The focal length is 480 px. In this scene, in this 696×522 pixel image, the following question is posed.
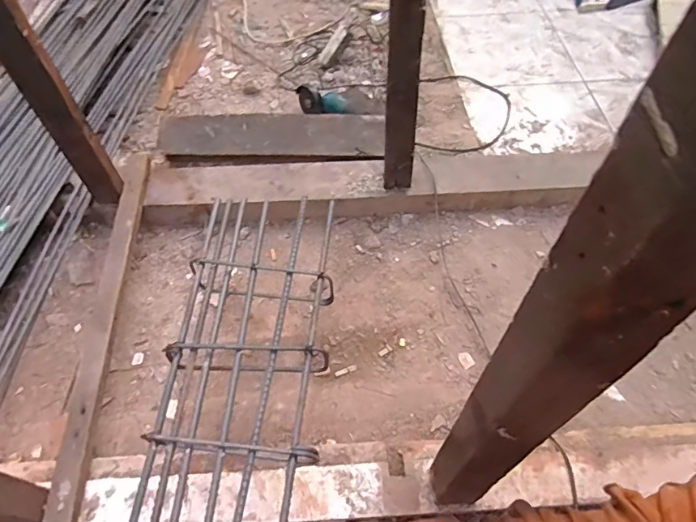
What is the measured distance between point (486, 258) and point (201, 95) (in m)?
1.063

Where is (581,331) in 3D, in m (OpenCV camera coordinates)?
(0.138, 0.042, 0.286)

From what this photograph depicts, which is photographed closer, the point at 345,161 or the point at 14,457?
the point at 14,457

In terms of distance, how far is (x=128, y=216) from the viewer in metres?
1.076

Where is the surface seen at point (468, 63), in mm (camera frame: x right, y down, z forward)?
(394, -645, 1580)

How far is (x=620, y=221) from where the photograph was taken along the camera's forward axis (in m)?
0.226

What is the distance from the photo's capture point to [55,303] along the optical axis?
1.083 metres

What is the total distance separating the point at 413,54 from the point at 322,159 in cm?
41.6

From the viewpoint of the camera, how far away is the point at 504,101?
4.807 feet

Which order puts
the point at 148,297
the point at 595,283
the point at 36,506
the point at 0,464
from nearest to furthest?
the point at 595,283 < the point at 36,506 < the point at 0,464 < the point at 148,297

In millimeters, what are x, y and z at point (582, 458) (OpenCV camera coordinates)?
(397, 335, 820)

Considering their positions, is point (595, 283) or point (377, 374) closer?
point (595, 283)

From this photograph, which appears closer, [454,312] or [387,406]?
[387,406]

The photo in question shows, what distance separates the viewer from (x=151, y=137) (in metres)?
1.405

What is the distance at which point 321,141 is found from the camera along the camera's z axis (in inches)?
48.73

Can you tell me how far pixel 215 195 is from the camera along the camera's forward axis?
3.731ft

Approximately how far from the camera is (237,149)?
122.7 centimetres

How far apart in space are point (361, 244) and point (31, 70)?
71.8cm

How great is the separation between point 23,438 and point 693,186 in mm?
1085

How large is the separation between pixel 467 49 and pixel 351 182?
2.757ft

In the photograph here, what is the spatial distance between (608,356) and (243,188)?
0.960m

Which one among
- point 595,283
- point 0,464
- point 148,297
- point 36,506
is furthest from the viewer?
point 148,297

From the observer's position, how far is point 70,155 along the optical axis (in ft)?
3.291
